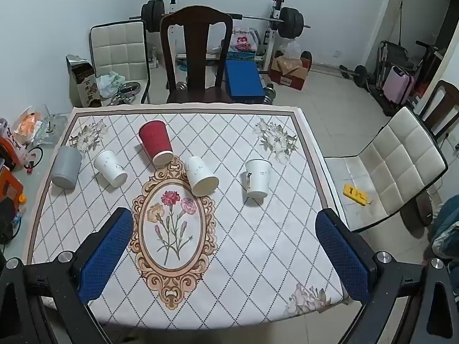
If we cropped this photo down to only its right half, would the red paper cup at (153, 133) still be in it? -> no
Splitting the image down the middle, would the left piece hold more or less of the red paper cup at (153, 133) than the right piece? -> more
